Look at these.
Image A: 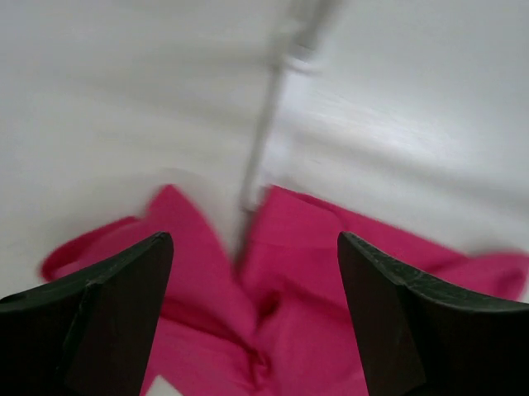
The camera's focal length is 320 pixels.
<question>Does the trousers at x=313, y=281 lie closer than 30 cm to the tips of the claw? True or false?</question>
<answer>True.</answer>
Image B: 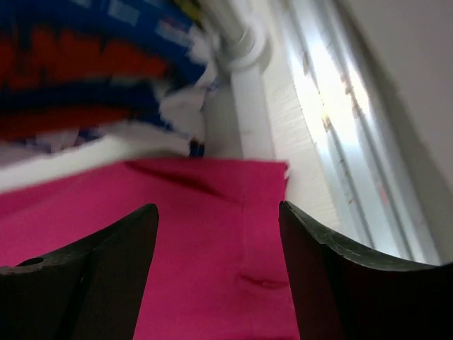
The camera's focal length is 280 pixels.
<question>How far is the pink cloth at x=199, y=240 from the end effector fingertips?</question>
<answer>I estimate 15.2 cm.</answer>
